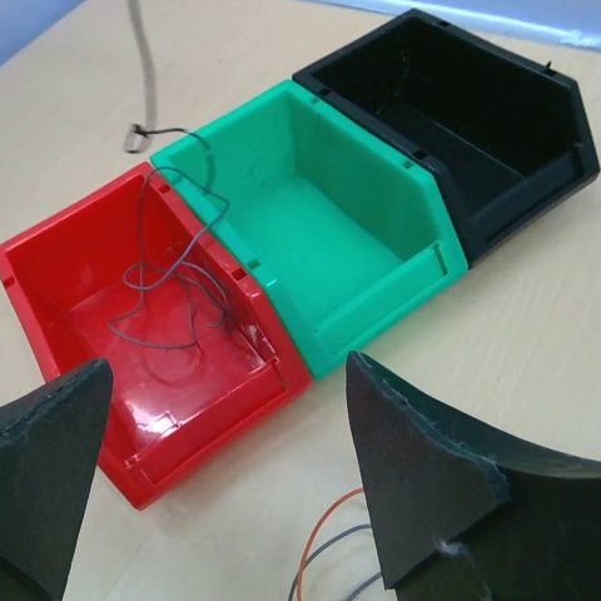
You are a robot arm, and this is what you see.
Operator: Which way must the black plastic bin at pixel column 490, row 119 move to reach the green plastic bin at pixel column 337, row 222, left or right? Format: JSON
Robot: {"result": "left"}
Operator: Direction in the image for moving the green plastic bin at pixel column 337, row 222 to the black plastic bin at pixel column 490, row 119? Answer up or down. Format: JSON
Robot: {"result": "up"}
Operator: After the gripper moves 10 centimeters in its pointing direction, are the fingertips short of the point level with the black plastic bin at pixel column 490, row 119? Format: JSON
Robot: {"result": true}
